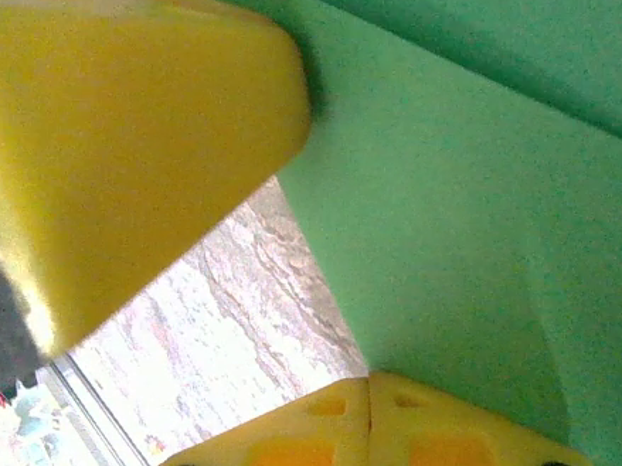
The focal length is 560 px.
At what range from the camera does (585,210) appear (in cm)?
5.2

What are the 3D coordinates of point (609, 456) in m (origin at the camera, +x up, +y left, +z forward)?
(-0.026, -0.034, 0.062)

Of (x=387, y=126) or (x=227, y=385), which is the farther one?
(x=227, y=385)

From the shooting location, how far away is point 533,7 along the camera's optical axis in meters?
0.051

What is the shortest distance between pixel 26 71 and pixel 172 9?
0.063 ft

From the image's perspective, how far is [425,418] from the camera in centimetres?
7.6

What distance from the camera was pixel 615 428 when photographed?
0.059 metres

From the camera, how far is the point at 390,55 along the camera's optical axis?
63 mm

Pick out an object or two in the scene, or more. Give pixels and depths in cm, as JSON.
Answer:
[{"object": "green paper", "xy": [547, 138], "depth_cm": 5.2}]

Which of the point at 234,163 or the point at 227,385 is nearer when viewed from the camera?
the point at 234,163

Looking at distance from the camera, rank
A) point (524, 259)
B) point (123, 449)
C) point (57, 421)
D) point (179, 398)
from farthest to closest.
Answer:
point (57, 421)
point (123, 449)
point (179, 398)
point (524, 259)

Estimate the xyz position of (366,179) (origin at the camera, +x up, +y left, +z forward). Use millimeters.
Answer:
(7, -8, 74)

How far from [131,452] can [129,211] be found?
0.217m

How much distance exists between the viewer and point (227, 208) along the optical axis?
2.56 inches

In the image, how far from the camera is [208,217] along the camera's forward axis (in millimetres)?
64

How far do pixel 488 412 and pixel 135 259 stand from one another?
5.1 cm

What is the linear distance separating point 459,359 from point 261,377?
6.4 centimetres

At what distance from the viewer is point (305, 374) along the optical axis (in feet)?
0.370
